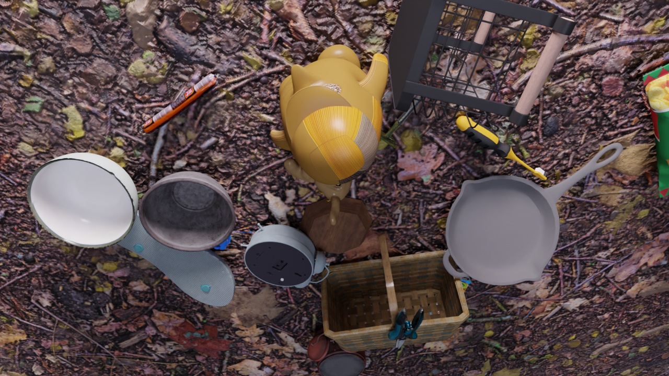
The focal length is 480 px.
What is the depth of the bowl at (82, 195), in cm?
73.2
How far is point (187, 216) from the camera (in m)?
0.73
